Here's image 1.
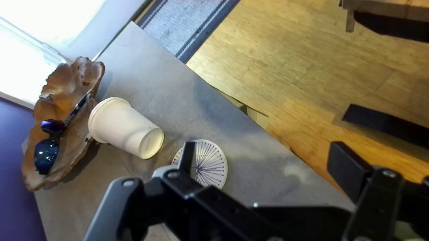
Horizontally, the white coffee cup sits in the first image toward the left.
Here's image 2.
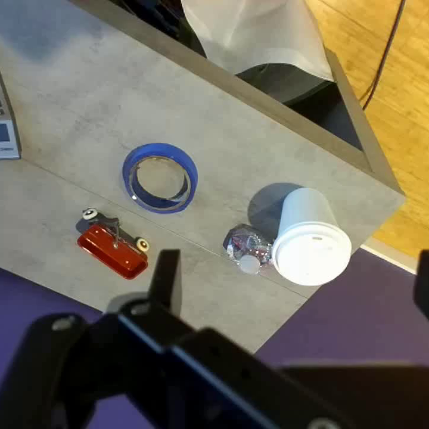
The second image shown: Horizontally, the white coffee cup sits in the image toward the right.
